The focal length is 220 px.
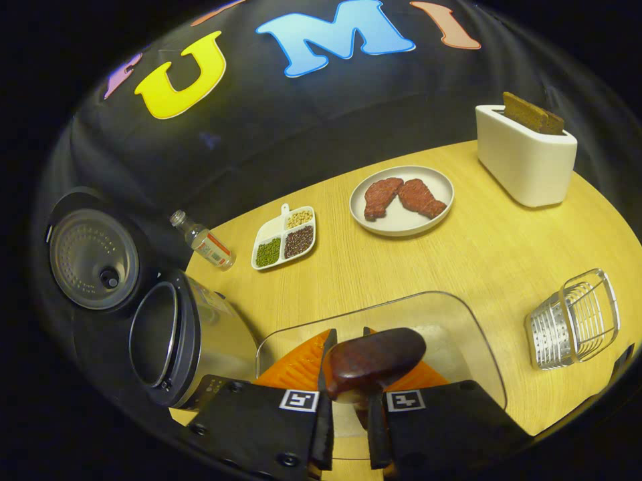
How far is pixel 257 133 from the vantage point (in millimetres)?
491

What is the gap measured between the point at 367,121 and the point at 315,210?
0.301 m

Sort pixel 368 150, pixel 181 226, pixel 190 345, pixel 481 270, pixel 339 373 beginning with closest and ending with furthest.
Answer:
pixel 339 373 → pixel 190 345 → pixel 481 270 → pixel 181 226 → pixel 368 150

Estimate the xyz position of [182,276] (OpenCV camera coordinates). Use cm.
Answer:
(-21.1, 5.8, 27.0)

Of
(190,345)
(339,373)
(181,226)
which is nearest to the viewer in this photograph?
(339,373)

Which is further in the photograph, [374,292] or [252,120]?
[252,120]

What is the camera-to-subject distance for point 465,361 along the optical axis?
6.45 inches

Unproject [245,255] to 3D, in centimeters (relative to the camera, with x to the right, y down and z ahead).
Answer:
(-18.4, 4.0, 50.0)

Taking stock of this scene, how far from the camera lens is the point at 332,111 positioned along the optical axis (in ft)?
1.493

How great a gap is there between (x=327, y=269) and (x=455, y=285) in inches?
8.16

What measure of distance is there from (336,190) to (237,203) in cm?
32.6

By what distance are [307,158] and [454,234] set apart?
0.437 metres

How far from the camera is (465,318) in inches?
7.89

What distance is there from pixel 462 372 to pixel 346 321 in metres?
0.175

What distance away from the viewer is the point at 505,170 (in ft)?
0.866

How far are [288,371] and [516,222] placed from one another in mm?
381

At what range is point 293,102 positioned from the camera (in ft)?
1.425

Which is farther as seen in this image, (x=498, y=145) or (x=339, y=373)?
(x=498, y=145)

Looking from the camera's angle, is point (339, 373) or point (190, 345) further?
point (190, 345)

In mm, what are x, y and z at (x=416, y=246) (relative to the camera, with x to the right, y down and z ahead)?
(147, 11, 309)

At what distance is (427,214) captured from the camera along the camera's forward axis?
1.060 feet

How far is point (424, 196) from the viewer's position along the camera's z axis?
35.0cm

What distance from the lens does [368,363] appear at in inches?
2.68
